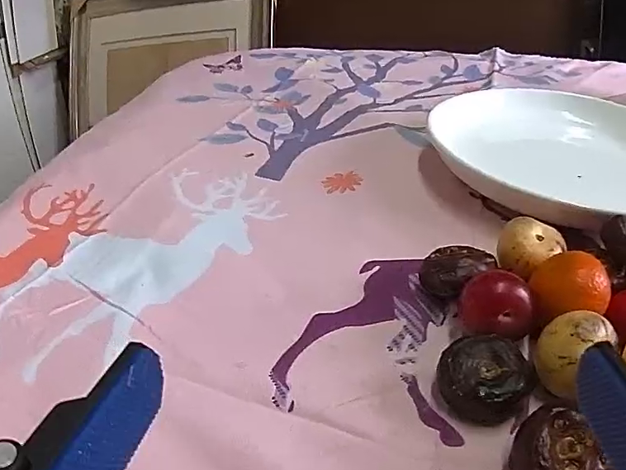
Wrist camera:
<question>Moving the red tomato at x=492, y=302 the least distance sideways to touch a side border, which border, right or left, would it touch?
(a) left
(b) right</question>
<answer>(b) right</answer>
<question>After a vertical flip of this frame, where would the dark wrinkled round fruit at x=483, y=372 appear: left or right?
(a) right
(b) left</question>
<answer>(a) right</answer>
